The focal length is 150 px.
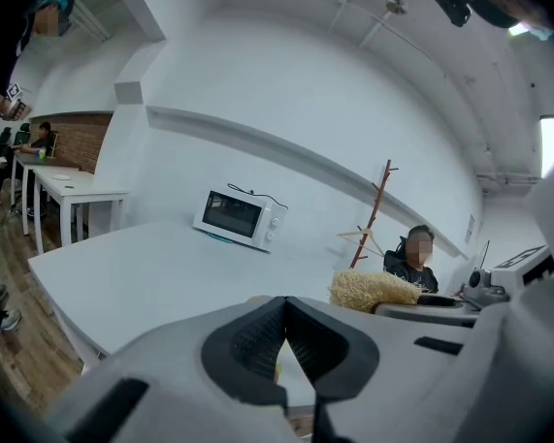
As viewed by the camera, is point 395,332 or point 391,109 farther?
point 391,109

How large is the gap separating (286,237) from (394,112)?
171.9cm

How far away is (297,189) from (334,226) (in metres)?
0.49

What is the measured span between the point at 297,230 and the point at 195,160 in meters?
1.05

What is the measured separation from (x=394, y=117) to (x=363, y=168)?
77.7 centimetres

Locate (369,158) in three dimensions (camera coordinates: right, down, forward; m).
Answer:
(0.801, -0.562, 1.097)

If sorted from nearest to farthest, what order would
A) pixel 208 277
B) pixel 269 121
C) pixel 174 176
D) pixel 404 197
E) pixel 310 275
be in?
1. pixel 208 277
2. pixel 310 275
3. pixel 269 121
4. pixel 174 176
5. pixel 404 197

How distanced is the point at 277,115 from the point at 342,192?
857 mm

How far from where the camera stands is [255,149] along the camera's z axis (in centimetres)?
113.3

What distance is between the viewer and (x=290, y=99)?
0.96 meters

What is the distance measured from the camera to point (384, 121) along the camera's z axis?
106.5 cm

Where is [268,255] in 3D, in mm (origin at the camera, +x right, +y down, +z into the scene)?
(-45, 172, 729)

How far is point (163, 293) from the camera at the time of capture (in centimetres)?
25.4

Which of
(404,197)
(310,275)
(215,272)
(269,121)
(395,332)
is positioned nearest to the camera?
(395,332)

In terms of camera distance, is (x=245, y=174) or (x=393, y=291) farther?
(x=245, y=174)

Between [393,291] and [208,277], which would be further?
[208,277]

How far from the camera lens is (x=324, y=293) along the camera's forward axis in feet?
1.68

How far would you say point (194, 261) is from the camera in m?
0.43

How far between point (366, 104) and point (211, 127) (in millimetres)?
1412

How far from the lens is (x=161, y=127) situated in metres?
1.01

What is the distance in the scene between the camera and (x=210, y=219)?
689 millimetres

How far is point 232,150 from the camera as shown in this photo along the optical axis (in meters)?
1.11

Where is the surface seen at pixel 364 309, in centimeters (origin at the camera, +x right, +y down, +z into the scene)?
(7.7, 7.9, 10.6)
